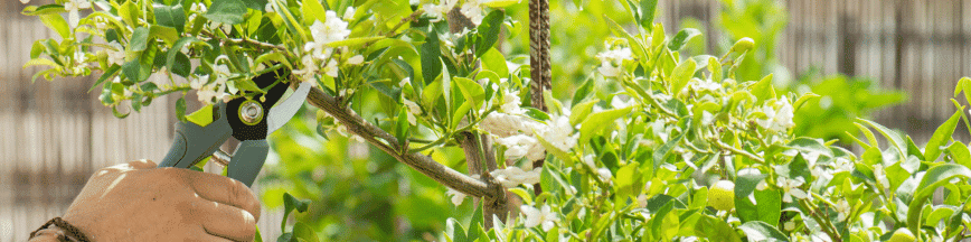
how wide would u say the pruning shears at (237, 127) is 6.3 centimetres
So how far away from us is the pruning shears at (237, 127) in this picture? 75.2 centimetres
